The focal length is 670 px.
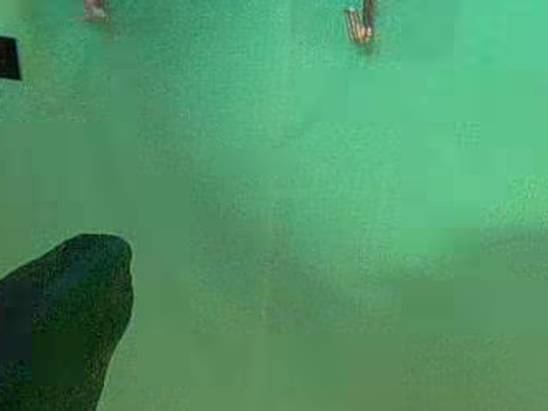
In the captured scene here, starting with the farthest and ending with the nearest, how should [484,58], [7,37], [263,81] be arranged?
[7,37], [263,81], [484,58]

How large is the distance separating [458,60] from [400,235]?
2.34 inches

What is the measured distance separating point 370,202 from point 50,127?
0.453 feet

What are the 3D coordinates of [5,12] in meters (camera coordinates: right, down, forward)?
(-0.107, -0.077, 0.268)

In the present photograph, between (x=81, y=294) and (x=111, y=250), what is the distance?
0.015 meters

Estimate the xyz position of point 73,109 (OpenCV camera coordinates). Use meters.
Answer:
(-0.079, -0.038, 0.267)

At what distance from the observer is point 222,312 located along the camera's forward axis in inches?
10.34

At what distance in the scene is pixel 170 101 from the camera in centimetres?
24.4

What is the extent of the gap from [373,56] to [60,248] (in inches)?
5.33

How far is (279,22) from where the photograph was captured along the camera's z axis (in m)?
0.217

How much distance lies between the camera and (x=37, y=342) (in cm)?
7.2

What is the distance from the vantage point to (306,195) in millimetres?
231

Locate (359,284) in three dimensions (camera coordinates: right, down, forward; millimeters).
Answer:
(30, 27, 232)

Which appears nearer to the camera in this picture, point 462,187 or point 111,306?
point 111,306

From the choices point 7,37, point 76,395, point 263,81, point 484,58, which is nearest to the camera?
point 76,395

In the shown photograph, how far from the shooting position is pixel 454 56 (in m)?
0.195

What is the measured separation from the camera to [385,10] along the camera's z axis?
20.0cm

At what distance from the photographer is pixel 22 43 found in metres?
0.269

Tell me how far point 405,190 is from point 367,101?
31mm

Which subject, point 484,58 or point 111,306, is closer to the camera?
point 111,306

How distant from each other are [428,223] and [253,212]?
0.064 metres

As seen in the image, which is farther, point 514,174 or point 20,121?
point 20,121

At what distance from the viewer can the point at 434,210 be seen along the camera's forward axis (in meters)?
0.212
